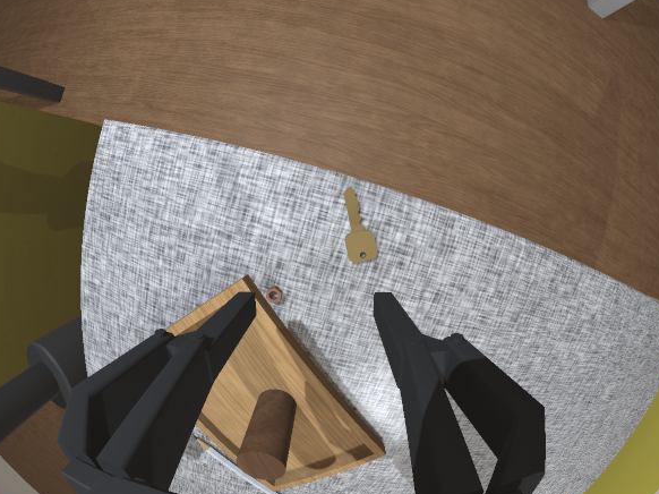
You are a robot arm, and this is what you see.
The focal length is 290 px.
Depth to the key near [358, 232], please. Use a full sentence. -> The key near [358, 232] appears at a camera distance of 7.2 inches.
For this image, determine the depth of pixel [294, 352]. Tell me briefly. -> Pixel [294, 352] lies at roughly 7.4 inches from the camera.
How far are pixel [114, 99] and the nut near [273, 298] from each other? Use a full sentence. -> A straight line from pixel [114, 99] to the nut near [273, 298] would be 42.1 inches long.
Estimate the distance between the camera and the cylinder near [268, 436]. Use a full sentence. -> Relative to the camera, the cylinder near [268, 436] sits at a depth of 6.0 inches.
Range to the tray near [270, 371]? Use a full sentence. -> The tray near [270, 371] has a depth from the camera of 7.9 inches.
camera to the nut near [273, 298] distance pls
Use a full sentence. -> The nut near [273, 298] appears at a camera distance of 7.6 inches.
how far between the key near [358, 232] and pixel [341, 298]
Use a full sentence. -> The distance separating the key near [358, 232] and pixel [341, 298] is roughly 1.8 inches.
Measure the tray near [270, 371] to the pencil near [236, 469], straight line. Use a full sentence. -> The distance from the tray near [270, 371] to the pencil near [236, 469] is 5.4 inches.
